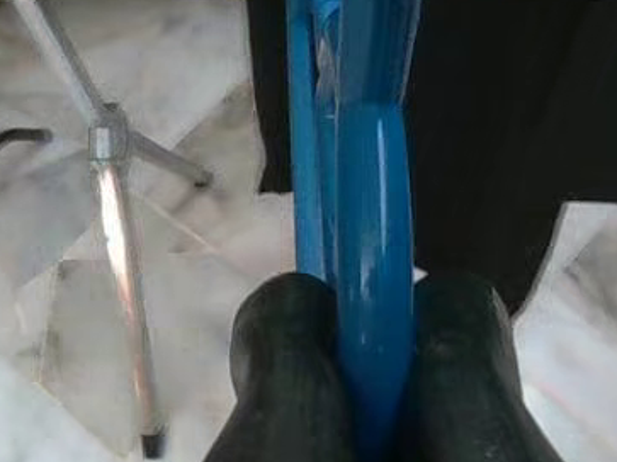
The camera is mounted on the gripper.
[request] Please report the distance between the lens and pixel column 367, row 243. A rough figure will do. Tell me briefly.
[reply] It's about 0.07 m away.
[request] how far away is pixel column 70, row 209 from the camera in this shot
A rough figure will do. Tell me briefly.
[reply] 0.97 m from the camera.
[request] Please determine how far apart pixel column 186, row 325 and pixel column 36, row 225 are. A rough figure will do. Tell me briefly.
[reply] It's about 0.28 m.
